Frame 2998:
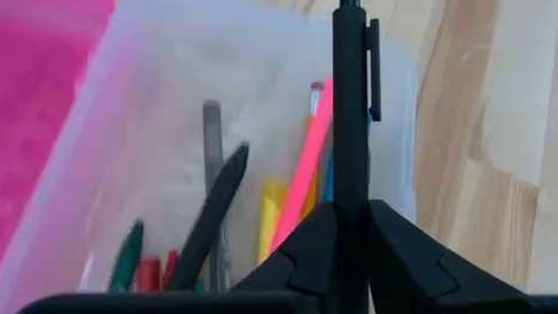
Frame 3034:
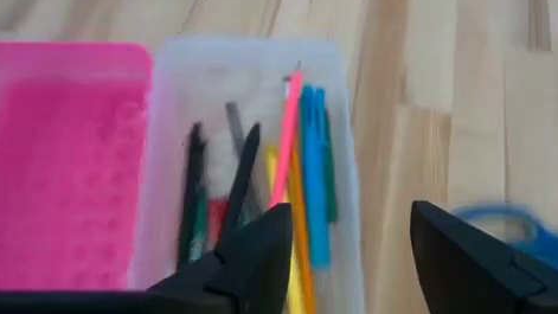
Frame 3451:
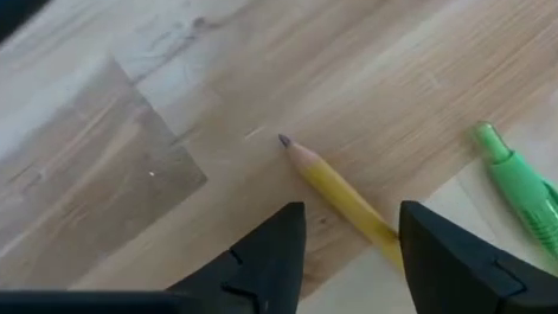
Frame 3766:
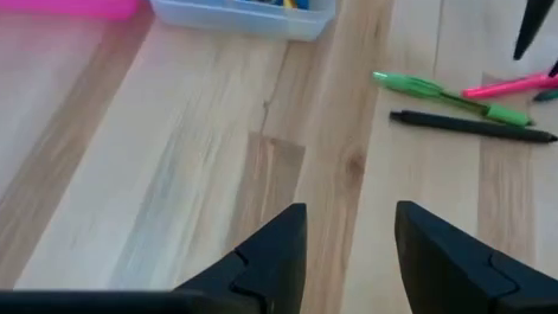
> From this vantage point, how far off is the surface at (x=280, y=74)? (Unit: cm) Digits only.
28.7
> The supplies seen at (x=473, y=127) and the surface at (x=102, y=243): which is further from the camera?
supplies seen at (x=473, y=127)
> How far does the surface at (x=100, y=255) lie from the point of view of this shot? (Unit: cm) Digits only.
22.7
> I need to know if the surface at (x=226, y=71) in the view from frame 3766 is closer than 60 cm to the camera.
Yep
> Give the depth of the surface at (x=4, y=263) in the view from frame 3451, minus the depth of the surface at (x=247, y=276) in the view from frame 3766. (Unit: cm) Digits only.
3.1
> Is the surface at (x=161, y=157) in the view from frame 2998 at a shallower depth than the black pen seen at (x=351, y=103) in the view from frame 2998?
Nope
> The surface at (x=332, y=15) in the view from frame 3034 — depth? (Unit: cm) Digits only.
33.0
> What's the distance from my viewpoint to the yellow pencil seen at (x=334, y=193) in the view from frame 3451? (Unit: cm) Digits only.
9.9
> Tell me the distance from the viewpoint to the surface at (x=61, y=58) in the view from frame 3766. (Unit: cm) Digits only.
27.0
